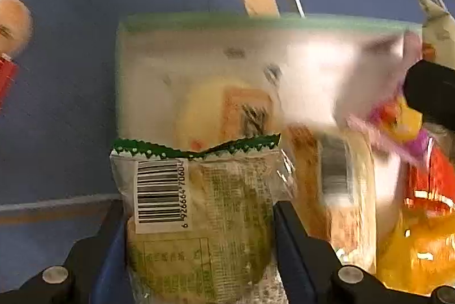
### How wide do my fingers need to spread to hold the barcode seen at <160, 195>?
1.6 centimetres

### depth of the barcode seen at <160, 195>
10.6 centimetres

